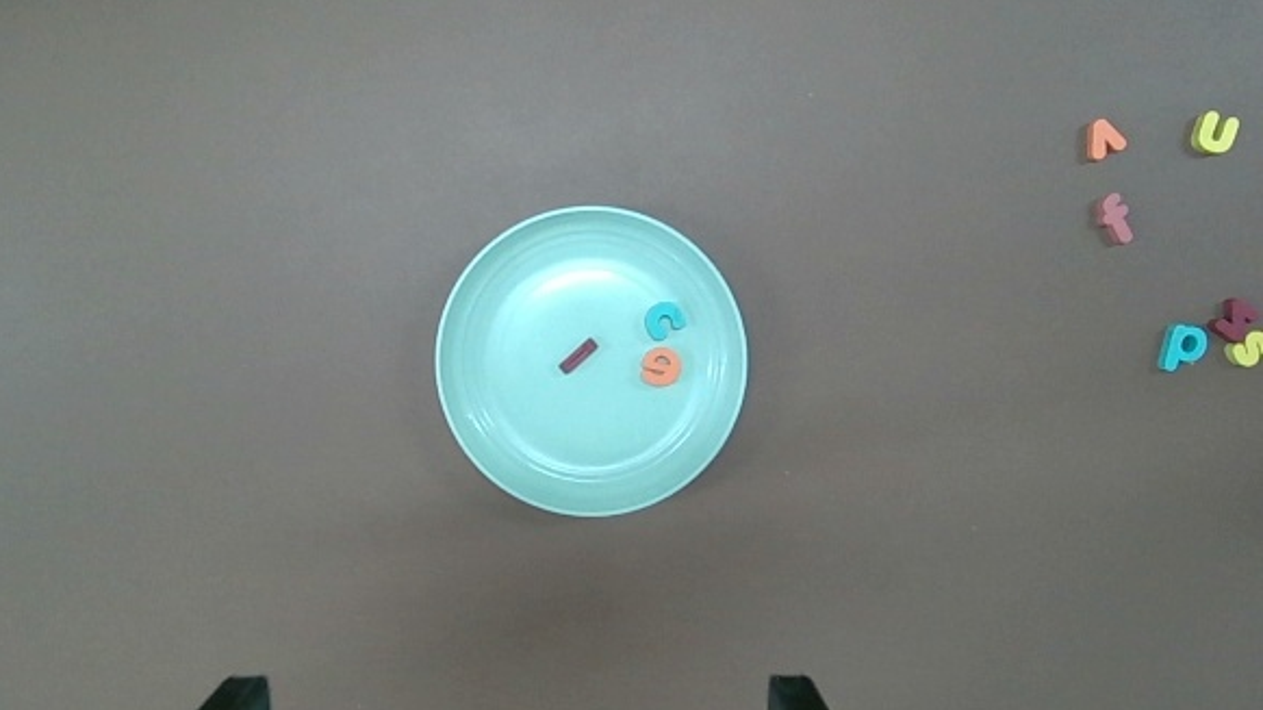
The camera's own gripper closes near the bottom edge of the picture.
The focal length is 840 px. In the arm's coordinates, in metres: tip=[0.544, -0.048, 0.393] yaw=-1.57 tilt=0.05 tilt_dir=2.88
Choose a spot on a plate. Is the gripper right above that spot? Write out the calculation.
Plate: pixel (560, 420)
Where the gripper would land: (567, 392)
Offset right in the image ≈ -0.005 m
Offset up in the image ≈ -0.018 m
Image right, in the arm's axes = (cos(yaw), sin(yaw)) = (cos(-1.57), sin(-1.57)) = (0.001, -1.000)
Image up, in the arm's axes = (-sin(yaw), cos(yaw)) = (1.000, 0.001)
Move = offset right × image right + offset up × image up = -0.005 × (0.001, -1.000) + (-0.018) × (1.000, 0.001) = (-0.018, 0.005) m
Goal = tip + move = (0.544, -0.048) + (-0.018, 0.005) = (0.526, -0.043) m
Length of the move = √((-0.018)² + 0.005²) = 0.019 m
Lined up (within 0.02 m)? 0.019 < 0.02, so yes
